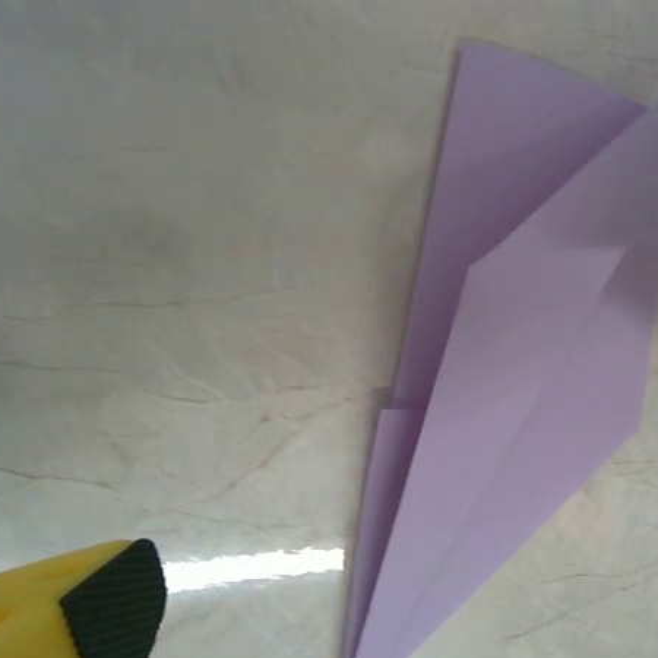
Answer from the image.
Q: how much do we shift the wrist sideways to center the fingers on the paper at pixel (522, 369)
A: Just about 0.03 metres right.
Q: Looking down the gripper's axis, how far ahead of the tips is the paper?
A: About 0.09 metres.
